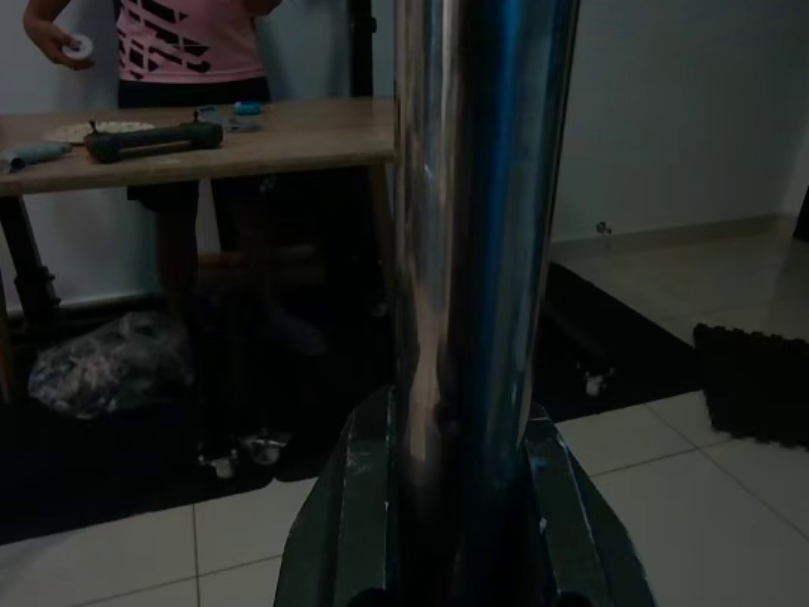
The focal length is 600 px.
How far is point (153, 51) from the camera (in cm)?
120.9
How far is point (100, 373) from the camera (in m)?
1.34
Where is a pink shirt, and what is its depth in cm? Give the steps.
Pixel: (184, 26)
Endpoints: (117, 28), (253, 28)
Apparent span = 253 − 117 = 136 px
True span ≈ 27.4 cm
Distance from the camera = focal length × true span ÷ apparent span = 600 × 27.4 ÷ 136 = 120.9 cm
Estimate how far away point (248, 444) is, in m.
1.19
